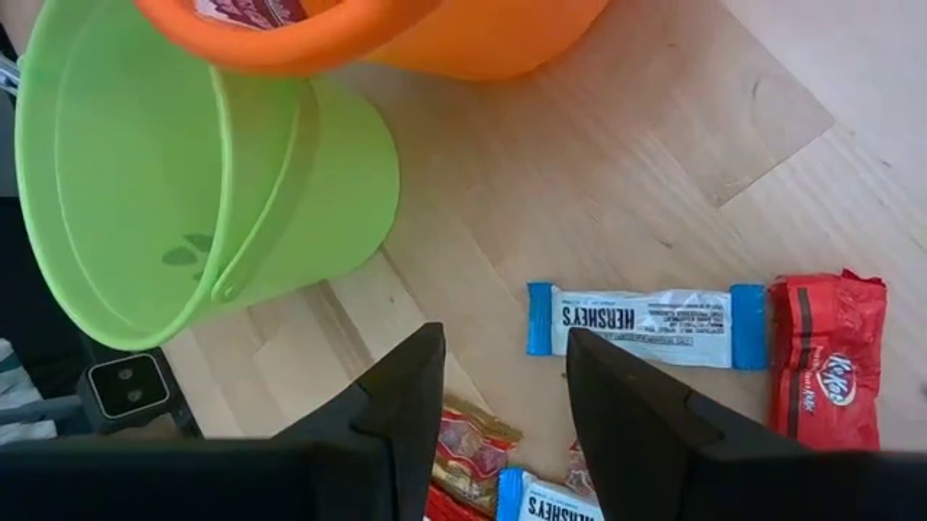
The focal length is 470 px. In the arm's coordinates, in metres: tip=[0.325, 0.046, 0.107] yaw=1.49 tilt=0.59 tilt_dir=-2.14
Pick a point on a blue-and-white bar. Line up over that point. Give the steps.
Blue-and-white bar: pixel (645, 320)
Going straight down, the gripper lands at: (615, 289)
Offset right in the picture ~ 0.013 m
Offset up in the picture ~ -0.012 m
Picture right, in the arm's axes = (cos(yaw), sin(yaw)) = (cos(1.49), sin(1.49)) = (0.081, 0.997)
Picture up, in the arm's axes = (-sin(yaw), cos(yaw)) = (-0.997, 0.081)
Move = offset right * picture right + offset up * picture up = 0.013 * (0.081, 0.997) + (-0.012) * (-0.997, 0.081) = (0.013, 0.012) m
New position = tip + move = (0.325, 0.046) + (0.013, 0.012) = (0.338, 0.058) m
Distance to move = sqrt(0.013**2 + 0.012**2) = 0.018 m
Lined up to begin with (within 0.02 m)? 0.018 < 0.02, so yes
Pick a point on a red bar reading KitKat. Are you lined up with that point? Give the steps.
Red bar reading KitKat: pixel (827, 359)
Going straight down, the gripper lands at: (615, 289)
Offset right in the picture ~ 0.073 m
Offset up in the picture ~ -0.018 m
Picture right, in the arm's axes = (cos(yaw), sin(yaw)) = (cos(1.49), sin(1.49)) = (0.081, 0.997)
Picture up, in the arm's axes = (-sin(yaw), cos(yaw)) = (-0.997, 0.081)
Move = offset right * picture right + offset up * picture up = 0.073 * (0.081, 0.997) + (-0.018) * (-0.997, 0.081) = (0.024, 0.071) m
New position = tip + move = (0.325, 0.046) + (0.024, 0.071) = (0.349, 0.117) m
Distance to move = sqrt(0.024**2 + 0.071**2) = 0.075 m
Lined up (within 0.02 m)? 0.075 >= 0.02, so no
